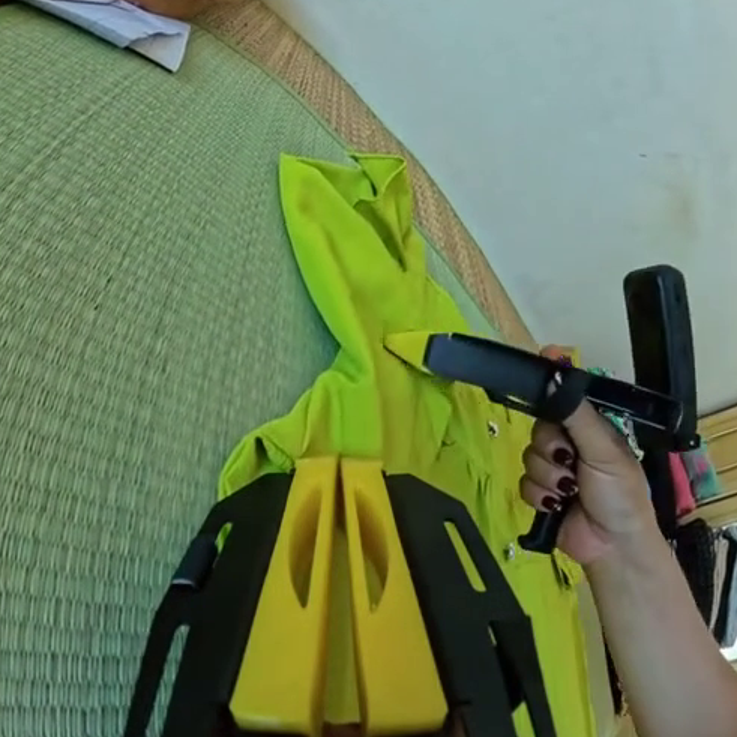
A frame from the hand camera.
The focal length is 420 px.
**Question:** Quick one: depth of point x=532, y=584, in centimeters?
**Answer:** about 39.0 centimeters

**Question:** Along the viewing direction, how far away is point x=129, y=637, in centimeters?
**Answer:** about 9.1 centimeters

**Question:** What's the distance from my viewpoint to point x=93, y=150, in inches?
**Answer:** about 6.4 inches

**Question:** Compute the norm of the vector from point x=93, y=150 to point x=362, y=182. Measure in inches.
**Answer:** about 8.5 inches

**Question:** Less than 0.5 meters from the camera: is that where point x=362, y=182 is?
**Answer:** yep

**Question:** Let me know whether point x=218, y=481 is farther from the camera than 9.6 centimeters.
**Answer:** yep

